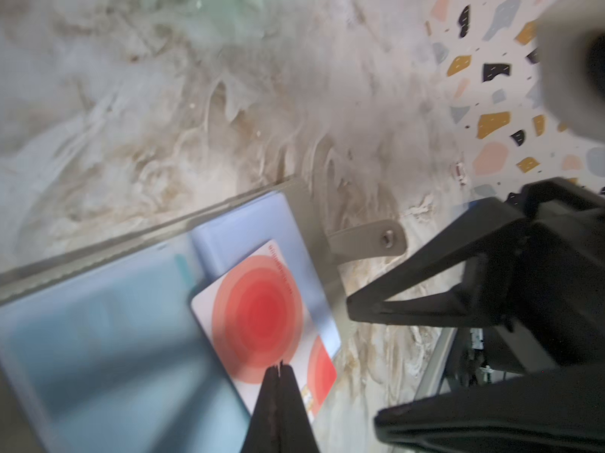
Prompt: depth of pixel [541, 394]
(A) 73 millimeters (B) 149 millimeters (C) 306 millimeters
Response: A

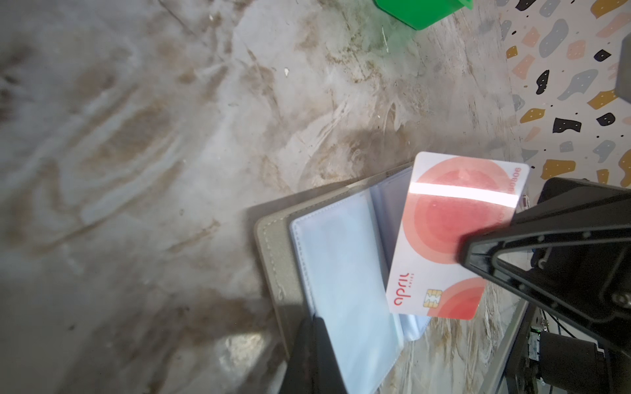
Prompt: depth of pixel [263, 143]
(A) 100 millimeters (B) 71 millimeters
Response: A

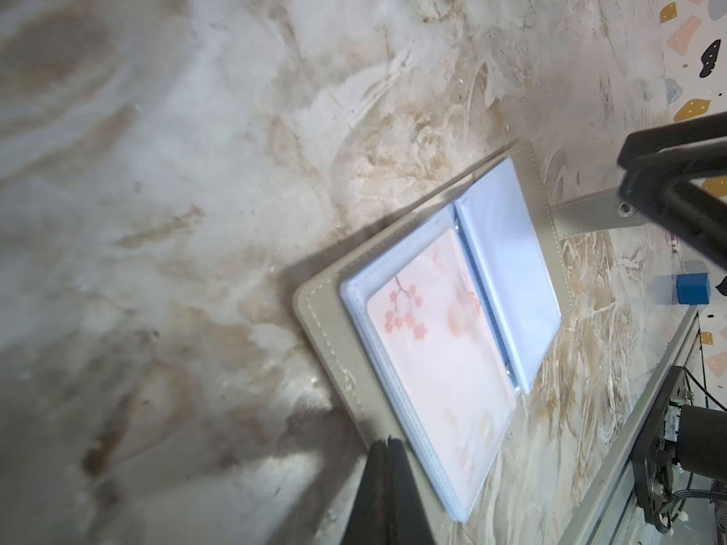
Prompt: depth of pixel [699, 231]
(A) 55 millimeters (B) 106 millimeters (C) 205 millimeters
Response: B

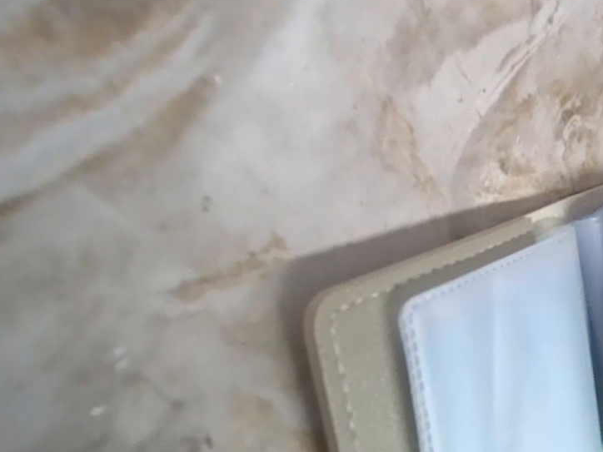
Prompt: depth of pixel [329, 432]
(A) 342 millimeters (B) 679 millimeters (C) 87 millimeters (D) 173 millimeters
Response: C

